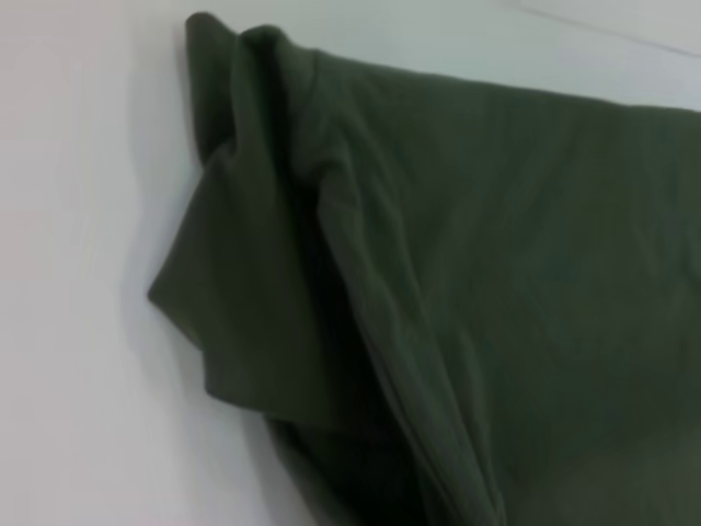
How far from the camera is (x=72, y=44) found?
0.24 m

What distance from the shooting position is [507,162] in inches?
12.77

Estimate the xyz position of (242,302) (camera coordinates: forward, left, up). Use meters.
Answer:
(0.221, 0.033, -0.012)

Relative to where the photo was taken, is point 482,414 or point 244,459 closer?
point 244,459

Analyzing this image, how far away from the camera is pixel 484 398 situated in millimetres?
257

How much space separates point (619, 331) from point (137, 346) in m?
0.22

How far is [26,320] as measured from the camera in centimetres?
19.3

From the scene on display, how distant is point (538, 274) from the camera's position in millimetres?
302

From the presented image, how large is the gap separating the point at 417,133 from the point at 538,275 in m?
0.08

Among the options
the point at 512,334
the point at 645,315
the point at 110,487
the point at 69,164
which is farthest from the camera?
the point at 645,315

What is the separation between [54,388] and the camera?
188 millimetres

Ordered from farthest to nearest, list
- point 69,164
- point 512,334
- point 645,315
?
1. point 645,315
2. point 512,334
3. point 69,164

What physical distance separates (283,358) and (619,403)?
0.16 metres

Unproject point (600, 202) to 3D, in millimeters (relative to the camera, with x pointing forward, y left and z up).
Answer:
(349, -134, 34)

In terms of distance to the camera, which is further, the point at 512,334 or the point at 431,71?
the point at 431,71

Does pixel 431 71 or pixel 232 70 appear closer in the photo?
pixel 232 70

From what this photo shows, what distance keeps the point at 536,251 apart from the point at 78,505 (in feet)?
0.71

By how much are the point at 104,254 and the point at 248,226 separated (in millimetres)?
47

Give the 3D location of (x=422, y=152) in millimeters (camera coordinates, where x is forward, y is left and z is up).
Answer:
(295, -35, 51)

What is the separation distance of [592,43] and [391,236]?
0.25 metres

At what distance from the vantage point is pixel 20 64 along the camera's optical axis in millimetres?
224

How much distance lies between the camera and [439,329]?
0.26 metres

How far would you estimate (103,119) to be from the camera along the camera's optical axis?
231 millimetres
